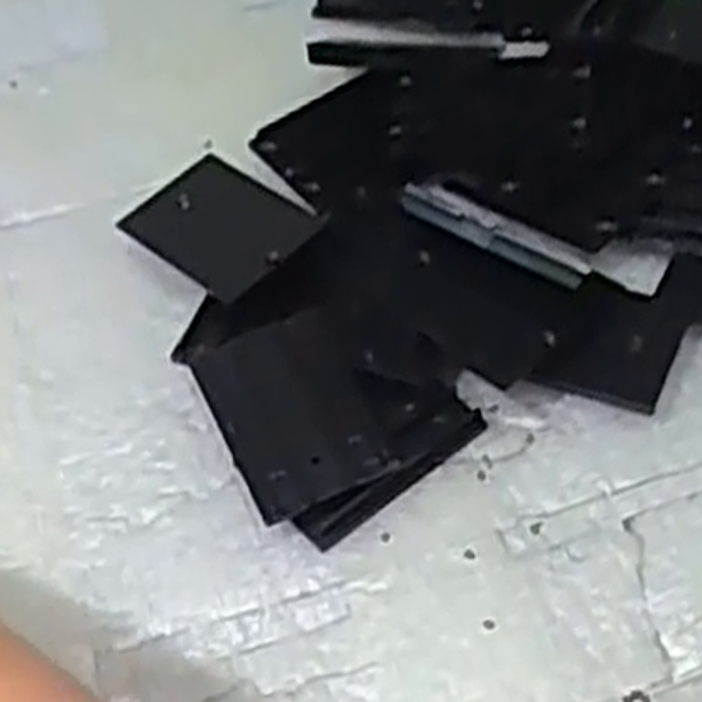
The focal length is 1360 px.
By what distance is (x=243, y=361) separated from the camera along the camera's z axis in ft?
1.161

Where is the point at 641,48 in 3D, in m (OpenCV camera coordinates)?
(0.085, -0.087, 0.404)

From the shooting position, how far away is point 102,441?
1.147ft

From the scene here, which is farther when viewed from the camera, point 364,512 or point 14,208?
point 14,208

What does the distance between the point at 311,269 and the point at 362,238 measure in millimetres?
19

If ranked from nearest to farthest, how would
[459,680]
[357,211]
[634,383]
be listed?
[459,680] < [634,383] < [357,211]

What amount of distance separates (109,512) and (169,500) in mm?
15

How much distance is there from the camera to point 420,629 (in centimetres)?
31.1

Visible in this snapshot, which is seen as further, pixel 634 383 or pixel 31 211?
pixel 31 211

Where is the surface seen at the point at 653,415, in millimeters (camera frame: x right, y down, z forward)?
(76, 16, 342)

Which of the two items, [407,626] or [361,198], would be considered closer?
[407,626]

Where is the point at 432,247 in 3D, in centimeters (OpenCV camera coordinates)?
(2.2, -2.7, 36.5)

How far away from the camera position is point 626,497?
331 mm

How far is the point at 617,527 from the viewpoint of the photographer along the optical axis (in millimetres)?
326

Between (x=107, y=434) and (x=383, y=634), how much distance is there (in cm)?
9.2

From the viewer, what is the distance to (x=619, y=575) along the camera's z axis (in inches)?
12.53

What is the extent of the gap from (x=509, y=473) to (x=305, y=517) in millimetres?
53

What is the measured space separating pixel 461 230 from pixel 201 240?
0.072 m

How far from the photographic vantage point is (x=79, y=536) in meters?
0.331

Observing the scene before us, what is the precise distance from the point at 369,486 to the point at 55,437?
84 millimetres

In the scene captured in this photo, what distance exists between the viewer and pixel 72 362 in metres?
0.366

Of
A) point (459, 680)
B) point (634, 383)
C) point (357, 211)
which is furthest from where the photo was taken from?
point (357, 211)

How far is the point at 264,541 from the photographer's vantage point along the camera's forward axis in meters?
0.329
